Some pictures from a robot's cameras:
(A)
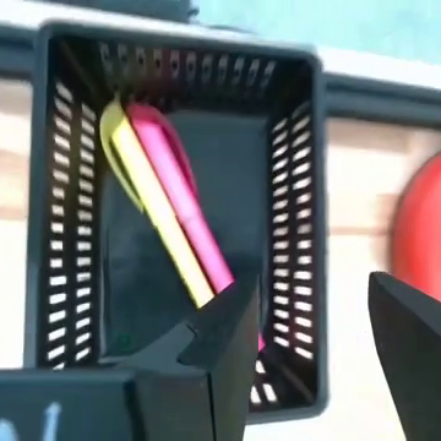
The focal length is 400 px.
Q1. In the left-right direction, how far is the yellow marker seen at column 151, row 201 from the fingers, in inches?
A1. Left: 2.9 inches.

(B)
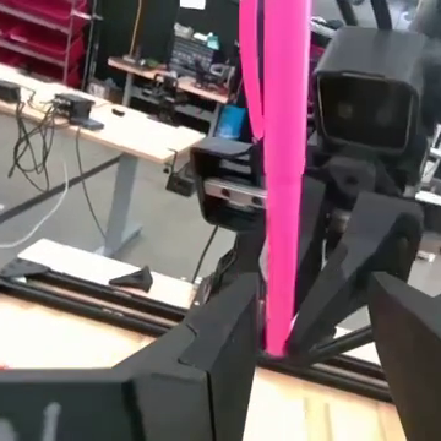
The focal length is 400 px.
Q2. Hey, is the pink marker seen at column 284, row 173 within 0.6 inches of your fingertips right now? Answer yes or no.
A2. No.

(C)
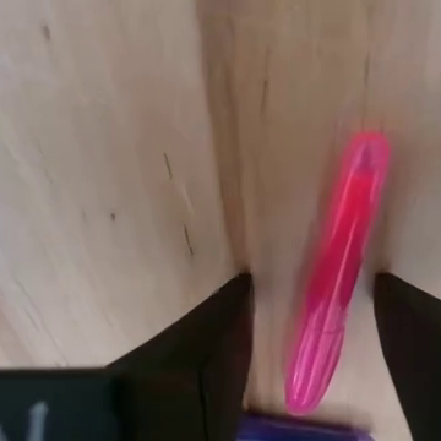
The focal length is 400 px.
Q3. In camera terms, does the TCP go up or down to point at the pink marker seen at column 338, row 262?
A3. Up.

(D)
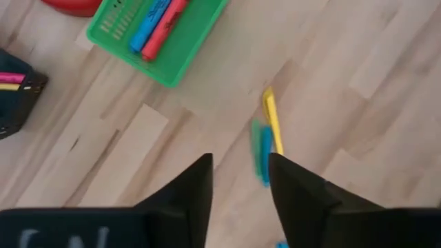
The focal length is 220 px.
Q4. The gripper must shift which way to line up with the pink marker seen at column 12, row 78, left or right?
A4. Left.

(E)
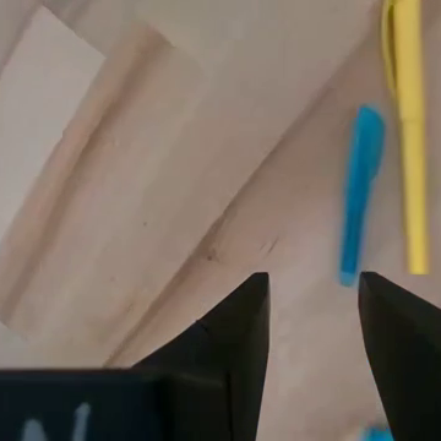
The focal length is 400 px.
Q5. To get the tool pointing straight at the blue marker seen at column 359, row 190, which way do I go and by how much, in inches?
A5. Right: 1.2 inches; up: 0.1 inches.

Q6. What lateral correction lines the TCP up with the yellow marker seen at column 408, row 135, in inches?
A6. Right: 2.0 inches.

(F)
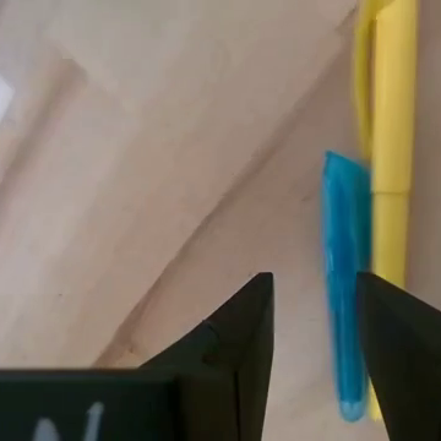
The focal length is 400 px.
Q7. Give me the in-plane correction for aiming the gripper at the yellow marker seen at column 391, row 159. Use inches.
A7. Right: 0.9 inches; up: 1.3 inches.

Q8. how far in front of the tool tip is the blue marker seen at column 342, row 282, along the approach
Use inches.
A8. Roughly 0.7 inches.

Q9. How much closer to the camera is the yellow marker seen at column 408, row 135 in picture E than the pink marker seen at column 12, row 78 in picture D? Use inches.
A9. 3.8 inches.

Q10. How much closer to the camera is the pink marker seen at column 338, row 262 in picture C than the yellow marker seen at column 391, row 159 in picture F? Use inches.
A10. 0.9 inches.

